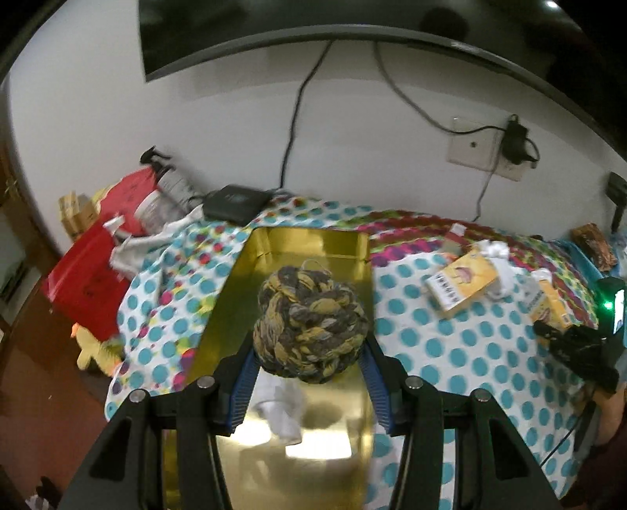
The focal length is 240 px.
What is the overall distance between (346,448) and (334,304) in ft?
0.546

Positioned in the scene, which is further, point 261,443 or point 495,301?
point 495,301

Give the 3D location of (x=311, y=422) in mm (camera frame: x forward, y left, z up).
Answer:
(191, -2, -139)

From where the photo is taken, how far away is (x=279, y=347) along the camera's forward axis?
0.299 feet

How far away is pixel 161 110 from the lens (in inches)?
14.31

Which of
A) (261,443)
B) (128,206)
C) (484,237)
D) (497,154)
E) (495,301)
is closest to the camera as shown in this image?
(261,443)

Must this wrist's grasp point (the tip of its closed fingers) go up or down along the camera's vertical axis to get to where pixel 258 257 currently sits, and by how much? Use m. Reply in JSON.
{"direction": "up", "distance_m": 0.053}

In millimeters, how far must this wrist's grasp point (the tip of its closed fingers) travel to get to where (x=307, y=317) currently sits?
45

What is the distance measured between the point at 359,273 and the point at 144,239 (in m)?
0.364

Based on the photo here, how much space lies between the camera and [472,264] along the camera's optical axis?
0.251 meters

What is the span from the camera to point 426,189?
396mm

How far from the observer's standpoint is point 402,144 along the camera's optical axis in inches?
13.82

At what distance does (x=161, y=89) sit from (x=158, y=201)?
0.854 feet

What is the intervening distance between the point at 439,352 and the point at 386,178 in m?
0.314

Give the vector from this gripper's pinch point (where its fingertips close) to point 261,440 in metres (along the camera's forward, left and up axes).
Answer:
(0.046, 0.044, -0.120)

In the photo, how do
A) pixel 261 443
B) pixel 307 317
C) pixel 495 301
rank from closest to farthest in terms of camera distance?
pixel 307 317 → pixel 261 443 → pixel 495 301

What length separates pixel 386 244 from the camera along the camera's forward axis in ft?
1.196

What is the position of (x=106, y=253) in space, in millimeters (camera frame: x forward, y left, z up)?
(312, 358, 30)

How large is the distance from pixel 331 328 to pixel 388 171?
0.388 meters

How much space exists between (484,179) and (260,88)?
439mm

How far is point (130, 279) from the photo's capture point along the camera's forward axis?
353mm

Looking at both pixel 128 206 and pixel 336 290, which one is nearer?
pixel 336 290

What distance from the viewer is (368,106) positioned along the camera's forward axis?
0.318 metres

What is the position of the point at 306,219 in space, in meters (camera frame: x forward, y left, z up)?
(0.422, 0.006, 0.090)

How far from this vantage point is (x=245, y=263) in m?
0.294

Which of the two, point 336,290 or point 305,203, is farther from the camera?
point 305,203

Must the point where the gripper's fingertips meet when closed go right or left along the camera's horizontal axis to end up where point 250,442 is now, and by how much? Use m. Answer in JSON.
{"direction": "left", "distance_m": 0.054}
